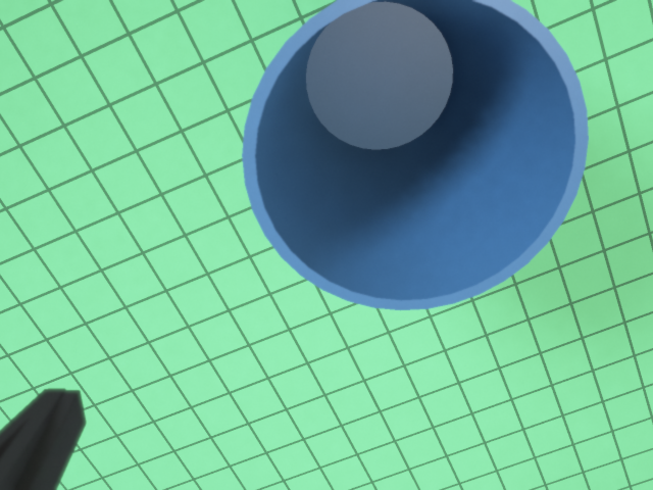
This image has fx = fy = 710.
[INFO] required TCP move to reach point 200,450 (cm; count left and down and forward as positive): [+6.4, +14.8, +15.7]
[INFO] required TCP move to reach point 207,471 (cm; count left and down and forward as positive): [+6.2, +16.0, +15.7]
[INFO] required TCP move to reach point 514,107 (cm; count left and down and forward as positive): [-4.3, -1.9, +10.3]
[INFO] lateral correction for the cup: right
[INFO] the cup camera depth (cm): 24.5
